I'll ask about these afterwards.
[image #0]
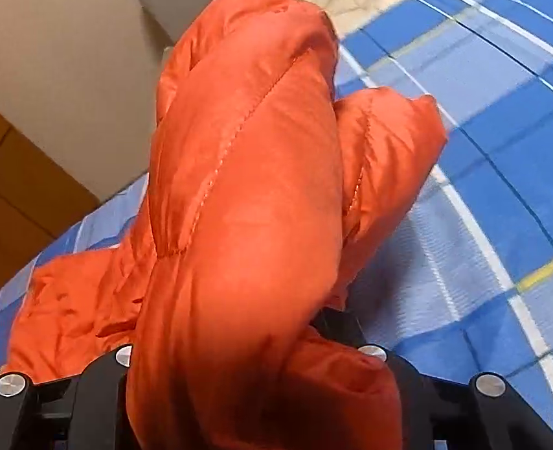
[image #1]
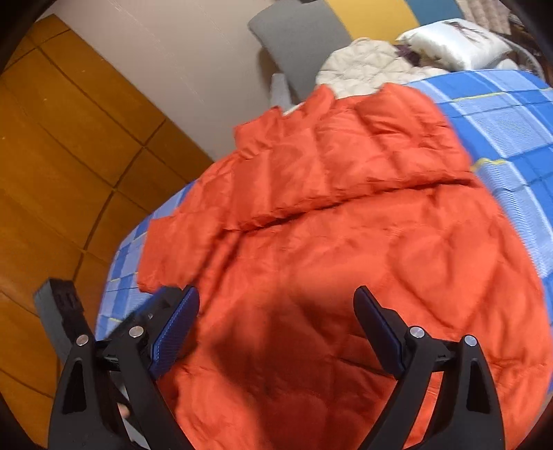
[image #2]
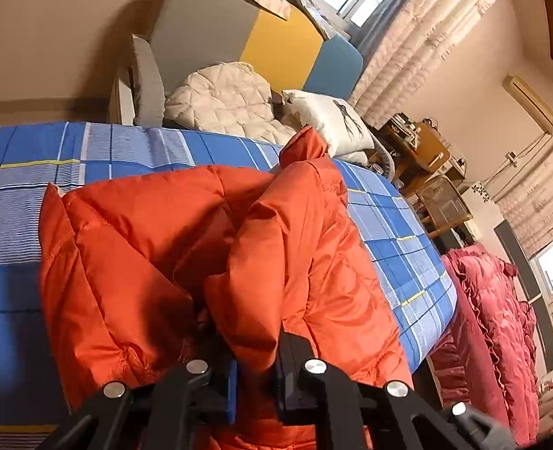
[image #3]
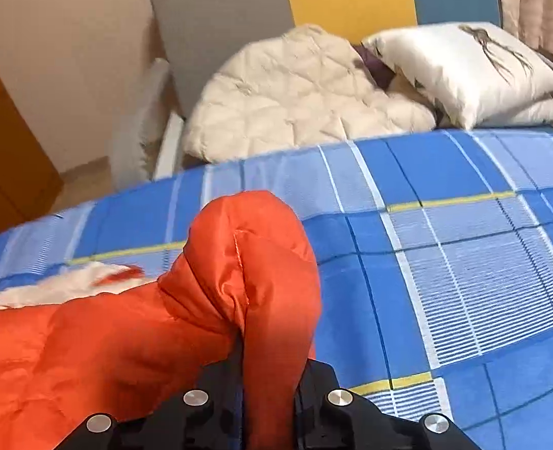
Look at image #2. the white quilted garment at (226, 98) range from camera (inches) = 34.0
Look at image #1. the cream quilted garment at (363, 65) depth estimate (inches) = 22.9
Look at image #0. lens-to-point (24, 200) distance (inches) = 57.7
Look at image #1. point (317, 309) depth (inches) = 6.3
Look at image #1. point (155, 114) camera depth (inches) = 48.6
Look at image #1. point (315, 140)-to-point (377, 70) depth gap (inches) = 12.4
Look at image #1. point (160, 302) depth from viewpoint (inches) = 6.6
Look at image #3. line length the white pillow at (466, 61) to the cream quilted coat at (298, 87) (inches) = 16.0
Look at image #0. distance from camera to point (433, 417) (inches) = 2.7
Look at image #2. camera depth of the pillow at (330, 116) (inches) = 41.2
